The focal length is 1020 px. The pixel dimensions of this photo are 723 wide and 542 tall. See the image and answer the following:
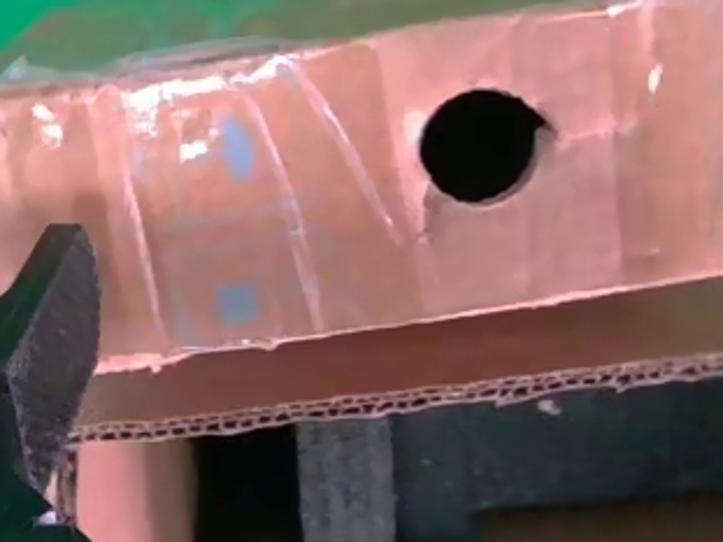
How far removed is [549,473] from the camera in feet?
1.690

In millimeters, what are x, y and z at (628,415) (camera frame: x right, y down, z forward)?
(130, 70, 501)

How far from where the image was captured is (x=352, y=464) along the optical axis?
0.409 metres

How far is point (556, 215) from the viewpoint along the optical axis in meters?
0.165

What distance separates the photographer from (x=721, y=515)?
53.1 centimetres

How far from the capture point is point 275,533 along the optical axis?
1.456ft

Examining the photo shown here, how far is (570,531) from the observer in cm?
52.5

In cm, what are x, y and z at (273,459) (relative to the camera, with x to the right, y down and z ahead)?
(-4.0, 8.5, 47.0)

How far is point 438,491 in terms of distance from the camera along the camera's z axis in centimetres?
51.0

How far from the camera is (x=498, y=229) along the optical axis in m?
0.166

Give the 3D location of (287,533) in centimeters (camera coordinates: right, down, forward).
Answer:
(-3.2, 11.2, 44.3)

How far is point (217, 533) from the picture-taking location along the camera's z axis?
1.467 ft
